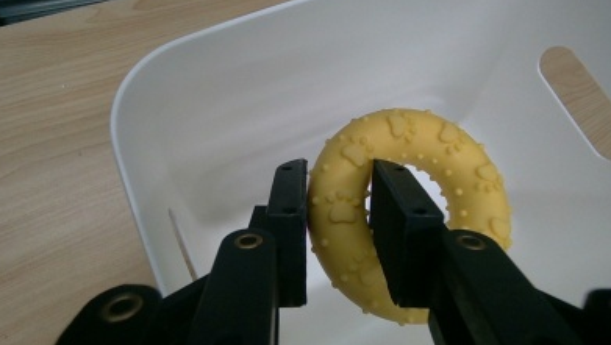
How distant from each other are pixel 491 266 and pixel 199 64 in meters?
0.133

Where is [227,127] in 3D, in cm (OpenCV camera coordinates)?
(-4.8, -2.8, 20.8)

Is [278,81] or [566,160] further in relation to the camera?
[566,160]

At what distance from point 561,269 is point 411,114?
0.249 metres

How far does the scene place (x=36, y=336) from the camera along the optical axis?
21.6 centimetres

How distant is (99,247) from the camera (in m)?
0.236

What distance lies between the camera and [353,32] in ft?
0.613

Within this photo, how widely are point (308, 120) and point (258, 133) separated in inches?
1.62

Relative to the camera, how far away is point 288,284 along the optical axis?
0.079 meters

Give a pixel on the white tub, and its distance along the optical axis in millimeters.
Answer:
[233, 99], 186 millimeters

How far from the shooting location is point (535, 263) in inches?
10.87

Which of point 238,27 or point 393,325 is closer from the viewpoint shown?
point 238,27

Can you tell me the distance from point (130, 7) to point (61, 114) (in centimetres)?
11.0

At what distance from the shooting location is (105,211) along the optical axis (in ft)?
0.797

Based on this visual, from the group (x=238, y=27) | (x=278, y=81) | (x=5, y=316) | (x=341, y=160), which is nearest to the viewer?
(x=341, y=160)

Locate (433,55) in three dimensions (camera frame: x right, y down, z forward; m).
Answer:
(0.096, -0.088, 0.252)

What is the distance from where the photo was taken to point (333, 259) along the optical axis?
0.310 feet

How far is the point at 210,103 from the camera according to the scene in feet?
0.584

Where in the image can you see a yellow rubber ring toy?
(339,209)
